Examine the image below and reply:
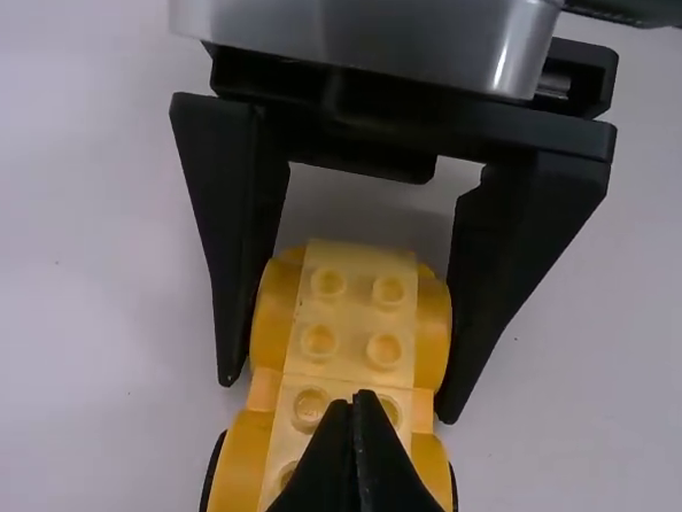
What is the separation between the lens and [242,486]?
9.6cm

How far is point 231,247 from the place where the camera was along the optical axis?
112 mm

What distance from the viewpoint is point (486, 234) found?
0.390 ft

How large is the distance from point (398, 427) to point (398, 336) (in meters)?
0.02

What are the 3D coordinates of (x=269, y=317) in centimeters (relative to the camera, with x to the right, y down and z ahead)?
(-1.9, 1.6, 11.7)

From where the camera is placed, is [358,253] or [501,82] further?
[358,253]

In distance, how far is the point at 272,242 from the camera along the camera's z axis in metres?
0.14

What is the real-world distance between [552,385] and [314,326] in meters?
0.09

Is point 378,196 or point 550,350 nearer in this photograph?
point 550,350

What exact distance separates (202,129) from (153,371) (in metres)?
0.08

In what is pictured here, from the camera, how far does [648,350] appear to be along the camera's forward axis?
15.6 cm

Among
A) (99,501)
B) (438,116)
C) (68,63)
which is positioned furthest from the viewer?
(68,63)

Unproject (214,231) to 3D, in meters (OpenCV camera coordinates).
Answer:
(-0.031, -0.006, 0.111)

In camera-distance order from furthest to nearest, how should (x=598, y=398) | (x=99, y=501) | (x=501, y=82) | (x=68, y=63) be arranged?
(x=68, y=63) → (x=598, y=398) → (x=99, y=501) → (x=501, y=82)

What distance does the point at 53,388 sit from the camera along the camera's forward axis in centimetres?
13.3

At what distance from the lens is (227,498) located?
0.10m

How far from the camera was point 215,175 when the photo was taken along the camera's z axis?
106 mm

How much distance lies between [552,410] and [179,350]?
0.12 meters

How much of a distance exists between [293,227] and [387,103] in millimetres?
80

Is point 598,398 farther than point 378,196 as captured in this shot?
No

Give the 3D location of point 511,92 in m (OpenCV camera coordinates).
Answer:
(0.027, -0.026, 0.069)

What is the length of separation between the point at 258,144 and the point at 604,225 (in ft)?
0.49

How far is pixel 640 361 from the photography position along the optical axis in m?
0.15
